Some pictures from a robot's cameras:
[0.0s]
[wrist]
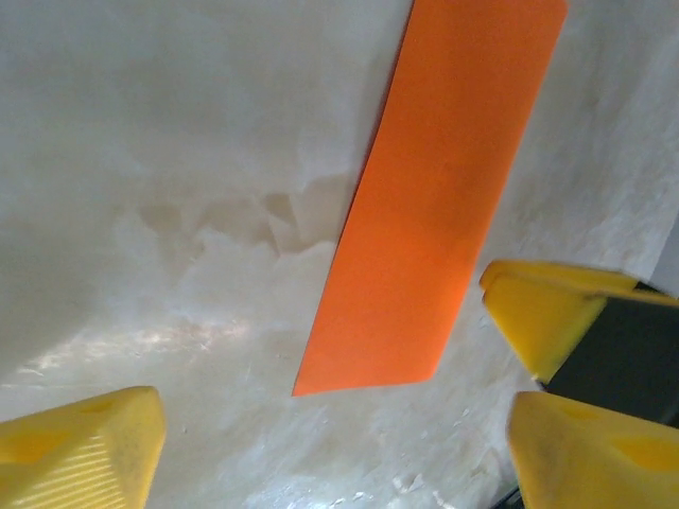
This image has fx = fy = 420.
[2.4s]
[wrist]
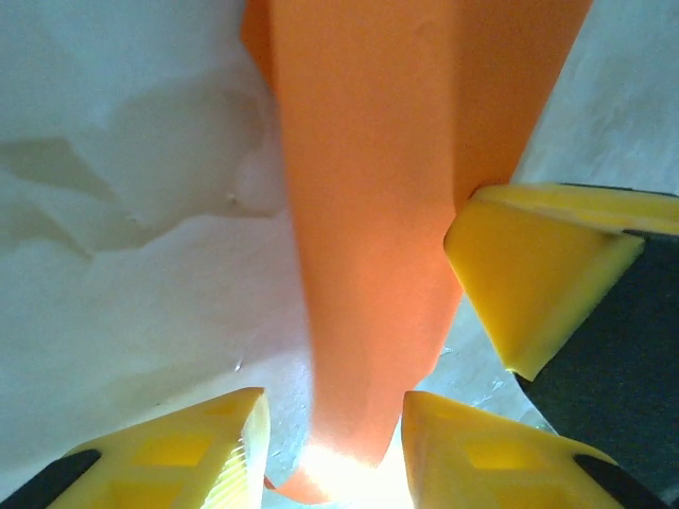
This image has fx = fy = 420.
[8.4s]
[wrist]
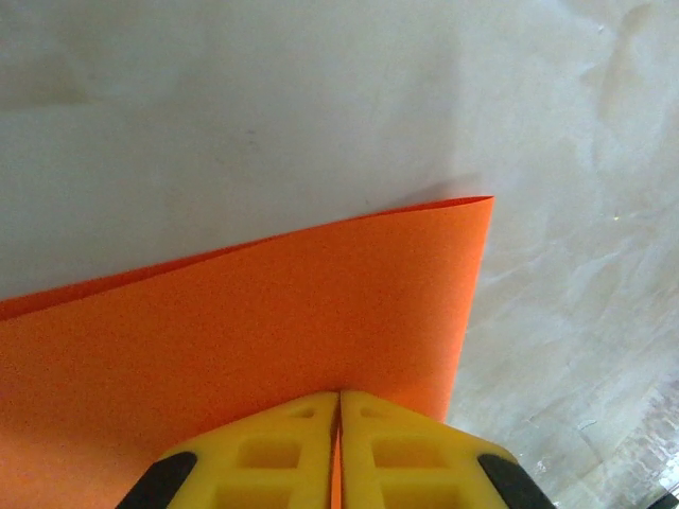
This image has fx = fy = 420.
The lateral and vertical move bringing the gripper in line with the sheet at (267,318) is 1.2 centimeters to the left and 3.1 centimeters up.
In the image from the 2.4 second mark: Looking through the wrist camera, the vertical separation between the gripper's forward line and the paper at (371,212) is 3.7 centimeters up.
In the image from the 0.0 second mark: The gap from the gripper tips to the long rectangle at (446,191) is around 12.4 centimeters.
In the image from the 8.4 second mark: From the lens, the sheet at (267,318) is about 7.1 centimeters away.
